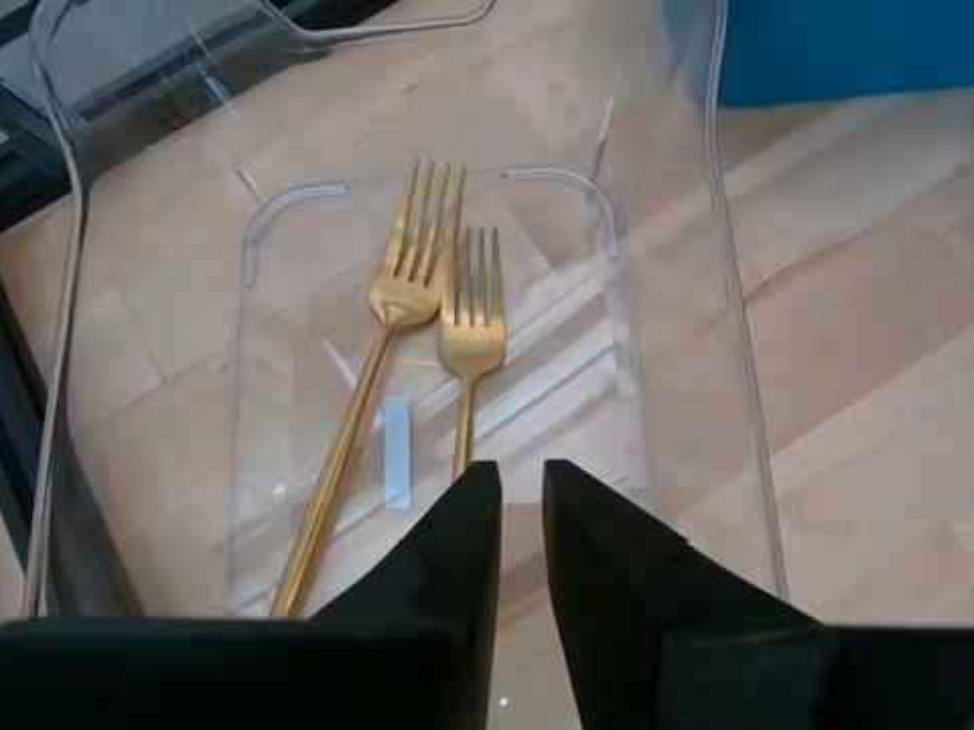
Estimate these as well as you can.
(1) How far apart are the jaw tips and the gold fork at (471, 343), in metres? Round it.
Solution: approx. 0.13 m
